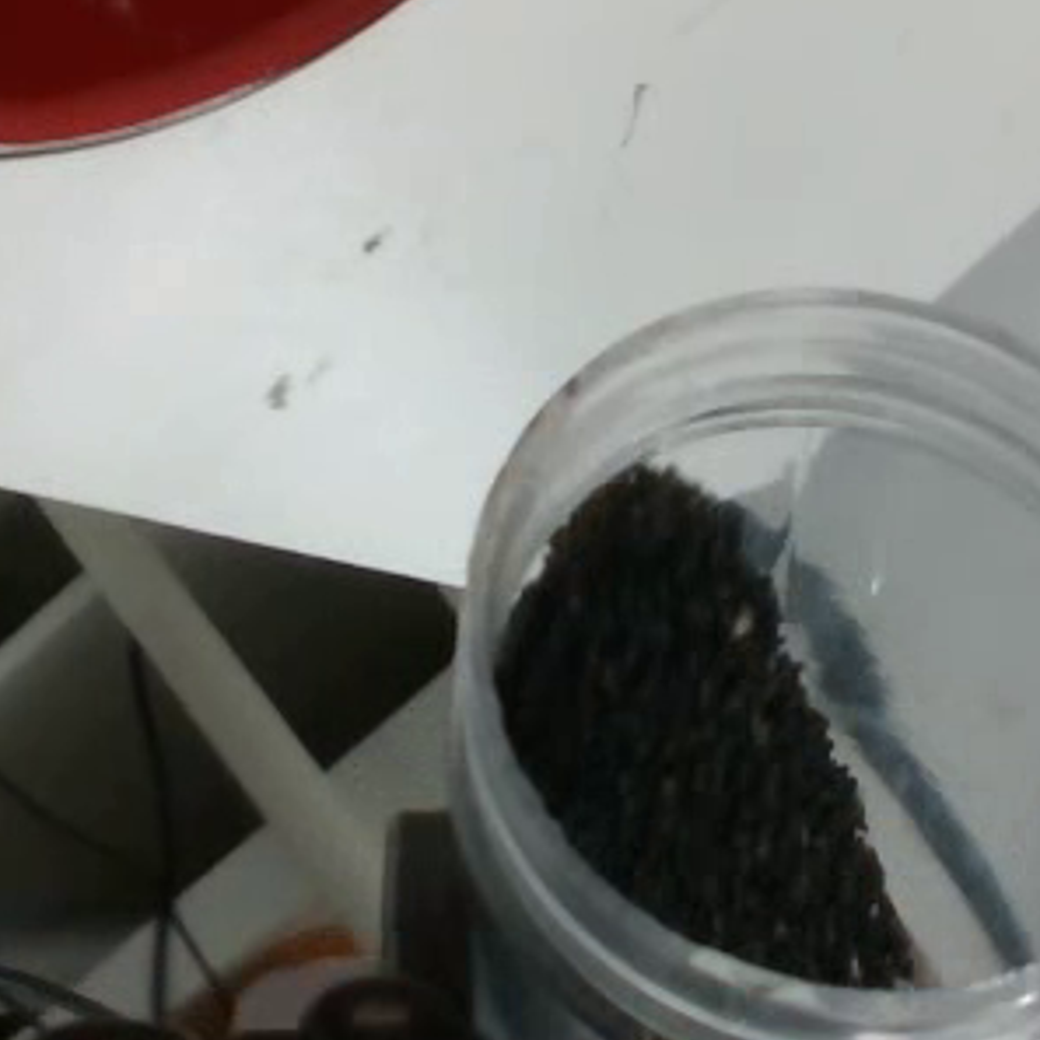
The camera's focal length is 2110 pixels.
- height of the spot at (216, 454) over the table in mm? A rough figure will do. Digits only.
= 0
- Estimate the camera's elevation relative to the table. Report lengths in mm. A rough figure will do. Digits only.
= 219
